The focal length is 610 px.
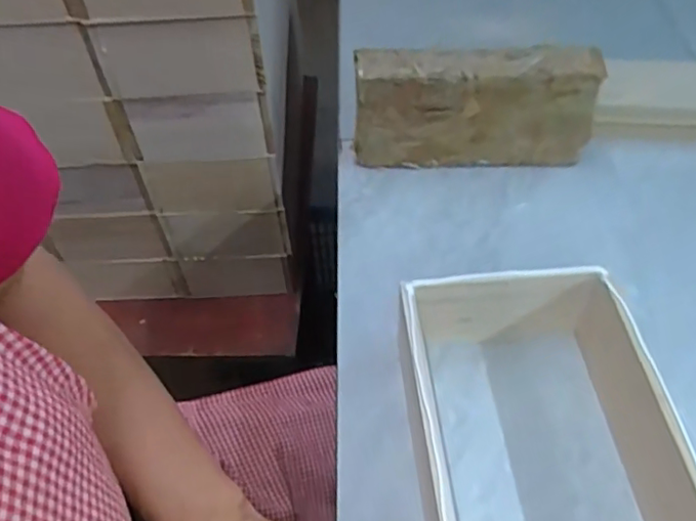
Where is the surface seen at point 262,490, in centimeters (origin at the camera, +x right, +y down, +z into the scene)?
(-6.9, 18.8, 49.5)

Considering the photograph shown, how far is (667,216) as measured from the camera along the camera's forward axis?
1.673 ft

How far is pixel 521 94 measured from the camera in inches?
20.48

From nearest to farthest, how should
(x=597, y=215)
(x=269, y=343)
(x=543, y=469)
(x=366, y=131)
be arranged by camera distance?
(x=543, y=469) < (x=597, y=215) < (x=366, y=131) < (x=269, y=343)

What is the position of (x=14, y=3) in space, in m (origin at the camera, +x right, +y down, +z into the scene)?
(-0.261, -0.202, 0.477)

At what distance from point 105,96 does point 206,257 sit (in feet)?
0.79

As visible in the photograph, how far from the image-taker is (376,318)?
0.47m

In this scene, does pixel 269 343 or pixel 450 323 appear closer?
pixel 450 323

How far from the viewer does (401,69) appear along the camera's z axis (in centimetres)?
51.4

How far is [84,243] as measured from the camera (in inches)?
28.21

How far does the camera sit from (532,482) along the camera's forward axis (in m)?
0.39

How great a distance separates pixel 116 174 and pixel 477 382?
1.398 ft

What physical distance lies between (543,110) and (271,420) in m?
0.36

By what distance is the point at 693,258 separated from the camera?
19.00 inches

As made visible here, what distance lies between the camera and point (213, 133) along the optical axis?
1.941ft

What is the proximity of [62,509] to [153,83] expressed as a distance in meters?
0.44

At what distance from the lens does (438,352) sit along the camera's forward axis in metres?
0.46

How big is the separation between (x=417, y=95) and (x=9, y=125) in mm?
345

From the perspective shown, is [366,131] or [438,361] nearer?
[438,361]

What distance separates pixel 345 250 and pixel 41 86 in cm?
30.8

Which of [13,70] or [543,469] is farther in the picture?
[13,70]

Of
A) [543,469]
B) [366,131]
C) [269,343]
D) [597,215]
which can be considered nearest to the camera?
[543,469]

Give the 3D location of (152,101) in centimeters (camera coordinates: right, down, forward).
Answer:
(-18.1, -14.7, 56.0)
